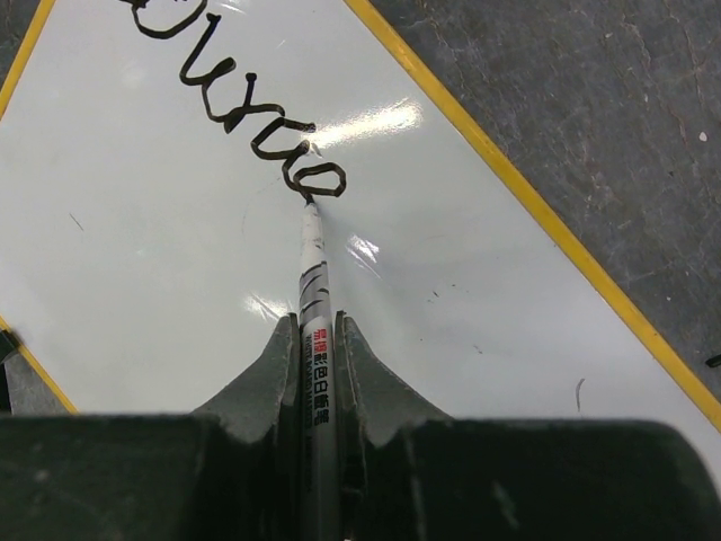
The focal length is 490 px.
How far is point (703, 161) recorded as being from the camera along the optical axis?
0.407 meters

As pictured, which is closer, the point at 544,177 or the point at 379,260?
the point at 379,260

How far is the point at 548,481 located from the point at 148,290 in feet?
0.752

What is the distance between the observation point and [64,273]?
24.7 centimetres

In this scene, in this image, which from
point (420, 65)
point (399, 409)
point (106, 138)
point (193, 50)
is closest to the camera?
point (399, 409)

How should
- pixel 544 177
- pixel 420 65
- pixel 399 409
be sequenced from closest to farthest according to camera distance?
pixel 399 409, pixel 420 65, pixel 544 177

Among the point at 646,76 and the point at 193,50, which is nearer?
the point at 193,50

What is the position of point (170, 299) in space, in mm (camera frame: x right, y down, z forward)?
(-91, 14, 227)

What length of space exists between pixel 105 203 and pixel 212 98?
7.8 centimetres

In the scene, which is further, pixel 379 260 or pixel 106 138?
pixel 106 138

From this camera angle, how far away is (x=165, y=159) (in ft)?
0.672

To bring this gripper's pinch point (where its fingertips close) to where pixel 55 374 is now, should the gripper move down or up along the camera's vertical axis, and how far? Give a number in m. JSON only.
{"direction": "down", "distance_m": 0.045}

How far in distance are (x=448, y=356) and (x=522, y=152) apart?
24.9 centimetres

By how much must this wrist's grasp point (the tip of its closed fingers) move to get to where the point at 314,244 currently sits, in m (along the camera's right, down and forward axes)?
(-0.003, -0.026, 0.007)

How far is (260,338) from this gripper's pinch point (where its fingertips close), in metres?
0.075

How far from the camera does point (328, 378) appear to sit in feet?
0.322

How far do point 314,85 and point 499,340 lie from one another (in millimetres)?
115

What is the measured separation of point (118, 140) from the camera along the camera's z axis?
0.688ft

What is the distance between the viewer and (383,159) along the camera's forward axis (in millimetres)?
177

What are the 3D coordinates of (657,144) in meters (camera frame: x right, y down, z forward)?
(0.235, -0.100, 0.403)

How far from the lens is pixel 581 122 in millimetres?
396

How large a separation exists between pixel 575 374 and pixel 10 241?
0.284 meters

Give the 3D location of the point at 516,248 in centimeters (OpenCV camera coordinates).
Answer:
(5.3, -0.8, 17.2)

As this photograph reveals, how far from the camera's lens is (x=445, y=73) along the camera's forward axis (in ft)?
1.260

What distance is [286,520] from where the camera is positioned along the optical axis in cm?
6.1

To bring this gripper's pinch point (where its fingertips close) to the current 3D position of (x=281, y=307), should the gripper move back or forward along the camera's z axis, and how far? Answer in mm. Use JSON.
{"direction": "forward", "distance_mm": 57}

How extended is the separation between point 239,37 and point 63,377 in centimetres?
22.2
